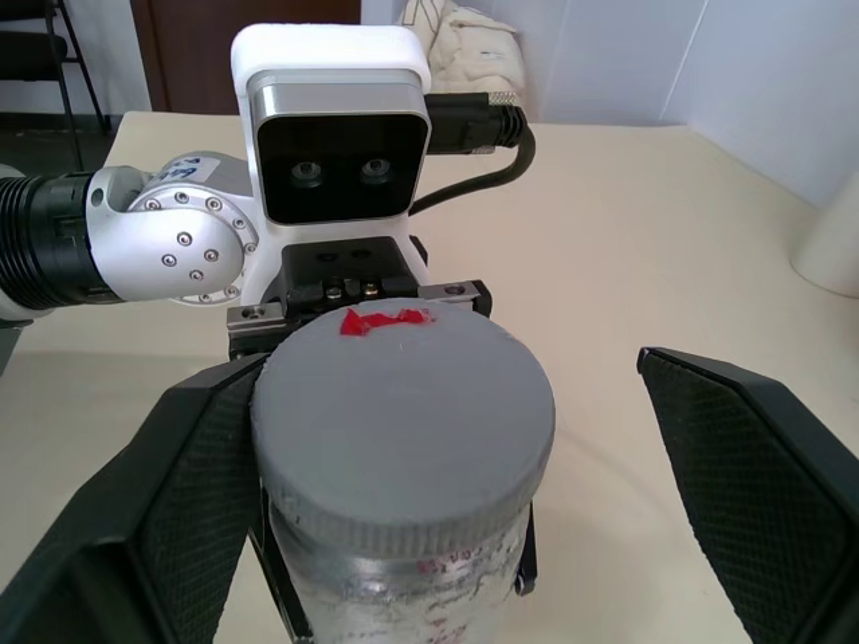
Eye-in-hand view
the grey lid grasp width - 4.6 cm
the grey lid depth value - 7.9 cm
